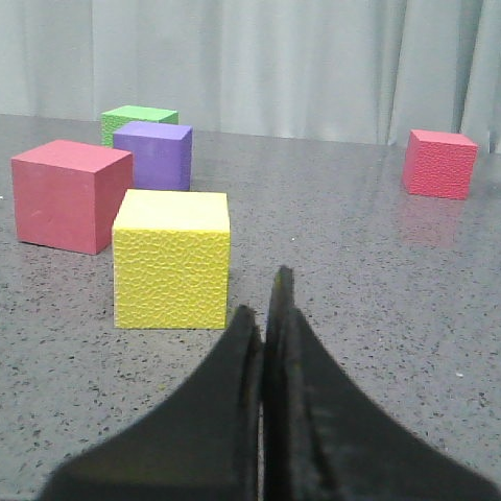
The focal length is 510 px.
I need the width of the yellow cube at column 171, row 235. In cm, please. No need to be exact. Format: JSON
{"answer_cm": 6}
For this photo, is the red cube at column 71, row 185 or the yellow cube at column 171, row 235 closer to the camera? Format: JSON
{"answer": "yellow cube"}
